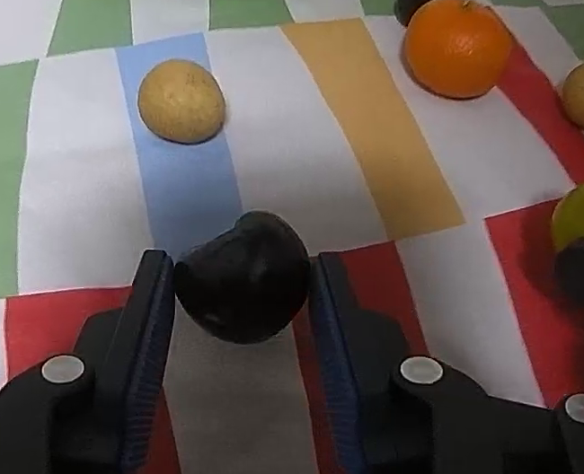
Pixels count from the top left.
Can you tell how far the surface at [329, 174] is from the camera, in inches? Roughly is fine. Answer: 7 in
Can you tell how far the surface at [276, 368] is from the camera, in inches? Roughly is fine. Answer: 6 in
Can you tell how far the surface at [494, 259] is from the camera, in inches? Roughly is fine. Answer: 6 in
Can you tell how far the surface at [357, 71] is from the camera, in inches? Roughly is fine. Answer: 8 in
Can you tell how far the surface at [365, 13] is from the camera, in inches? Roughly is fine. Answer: 9 in
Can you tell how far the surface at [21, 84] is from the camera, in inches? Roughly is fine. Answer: 7 in
